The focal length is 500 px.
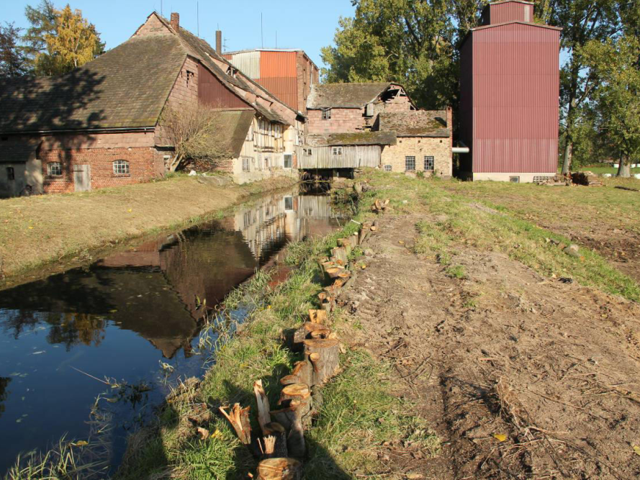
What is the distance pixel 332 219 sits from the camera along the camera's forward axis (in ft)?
65.4

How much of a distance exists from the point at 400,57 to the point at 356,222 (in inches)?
1713

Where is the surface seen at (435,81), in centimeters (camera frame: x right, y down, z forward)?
(1104, -1517, 4780)

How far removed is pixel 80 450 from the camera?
477 cm

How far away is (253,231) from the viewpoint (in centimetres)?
1731

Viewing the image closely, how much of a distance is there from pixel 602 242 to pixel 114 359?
1277cm

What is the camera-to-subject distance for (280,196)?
3064cm

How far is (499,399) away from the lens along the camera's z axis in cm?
455

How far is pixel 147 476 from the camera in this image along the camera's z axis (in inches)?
162

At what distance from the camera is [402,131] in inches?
1588

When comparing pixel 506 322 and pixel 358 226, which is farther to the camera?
pixel 358 226

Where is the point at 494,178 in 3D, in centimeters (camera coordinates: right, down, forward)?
(1284, -449, 3661)

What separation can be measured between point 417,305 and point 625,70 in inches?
1553

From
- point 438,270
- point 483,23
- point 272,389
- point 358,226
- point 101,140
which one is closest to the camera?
point 272,389

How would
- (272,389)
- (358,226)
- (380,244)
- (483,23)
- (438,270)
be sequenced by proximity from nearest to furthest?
(272,389) < (438,270) < (380,244) < (358,226) < (483,23)

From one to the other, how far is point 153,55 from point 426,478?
32.0 meters

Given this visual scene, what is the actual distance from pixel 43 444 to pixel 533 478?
4459 mm

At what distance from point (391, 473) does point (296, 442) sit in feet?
2.55

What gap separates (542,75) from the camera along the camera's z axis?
36.0m

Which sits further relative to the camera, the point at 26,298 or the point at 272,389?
the point at 26,298

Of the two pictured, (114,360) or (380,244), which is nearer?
(114,360)

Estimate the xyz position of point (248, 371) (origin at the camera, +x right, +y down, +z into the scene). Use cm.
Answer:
(-82, 152, 577)

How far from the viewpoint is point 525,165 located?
36457 mm
